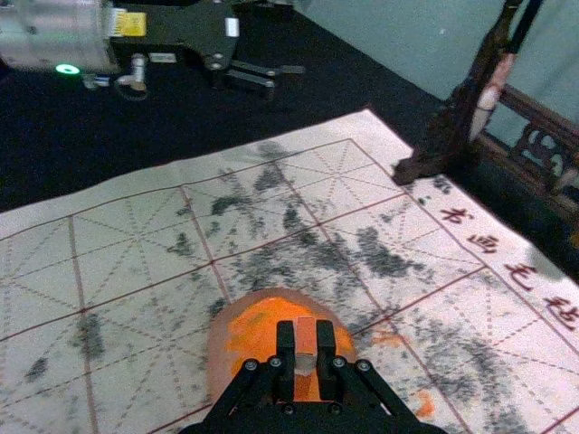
1. Any idea how far the block at pixel x=307, y=337 is from the dish at pixel x=219, y=355?
9.7 cm
2. Which is the more faraway one, the block at pixel x=307, y=337 or the dish at pixel x=219, y=355?
the dish
3. Is it point x=521, y=298 or point x=302, y=172 that's farther from the camera?
point x=302, y=172
4. Depth comparison between point x=516, y=184 and point x=270, y=128: which is farther?
point x=270, y=128
5. Can you measure point x=270, y=128 to point x=521, y=298?
29.6 cm
